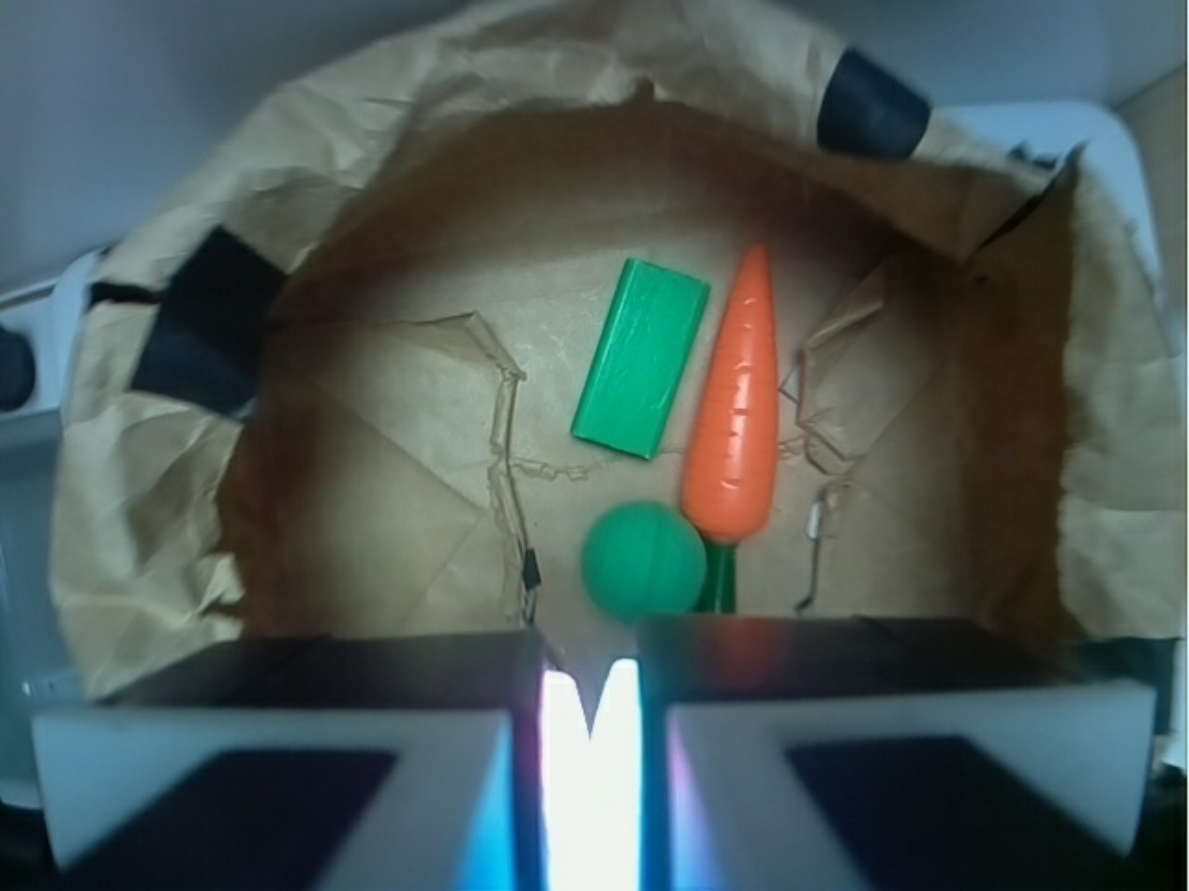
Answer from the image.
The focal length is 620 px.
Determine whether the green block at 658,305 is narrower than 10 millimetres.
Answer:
no
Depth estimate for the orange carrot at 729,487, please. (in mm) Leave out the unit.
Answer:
198
